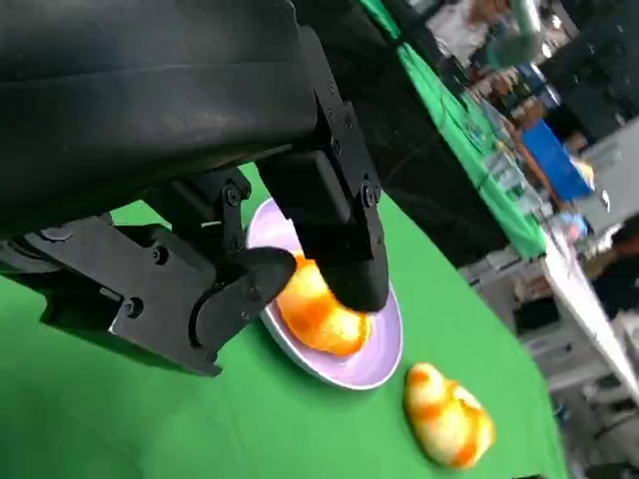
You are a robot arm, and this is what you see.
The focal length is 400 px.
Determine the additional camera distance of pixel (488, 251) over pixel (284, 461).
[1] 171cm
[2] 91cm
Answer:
[2]
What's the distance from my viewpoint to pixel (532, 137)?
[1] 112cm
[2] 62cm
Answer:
[1]
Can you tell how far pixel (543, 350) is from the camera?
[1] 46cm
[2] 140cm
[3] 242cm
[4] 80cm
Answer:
[2]
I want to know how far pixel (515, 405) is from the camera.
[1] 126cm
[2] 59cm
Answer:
[2]
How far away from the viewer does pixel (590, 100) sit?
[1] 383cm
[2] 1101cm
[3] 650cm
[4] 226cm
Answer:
[4]
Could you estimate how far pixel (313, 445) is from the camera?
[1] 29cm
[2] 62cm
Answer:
[1]
